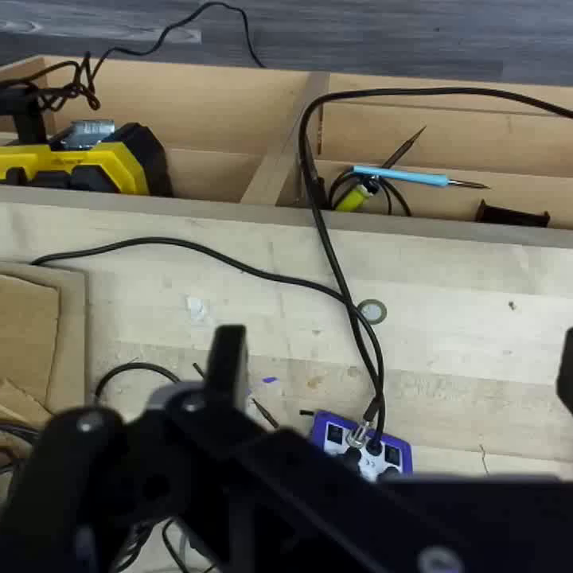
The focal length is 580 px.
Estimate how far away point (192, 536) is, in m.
0.112
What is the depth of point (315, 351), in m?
0.543
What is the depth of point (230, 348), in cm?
14.0
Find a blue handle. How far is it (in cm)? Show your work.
Pixel: (429, 180)
Opposite edges: (353, 170), (448, 181)
Span in the image = √((448 − 353)² + (181 − 170)²) = 96 px
Actual span ≈ 12.3 cm
Distance = focal length × actual span ÷ span in the image = 580 × 12.3 ÷ 96 = 74.3 cm
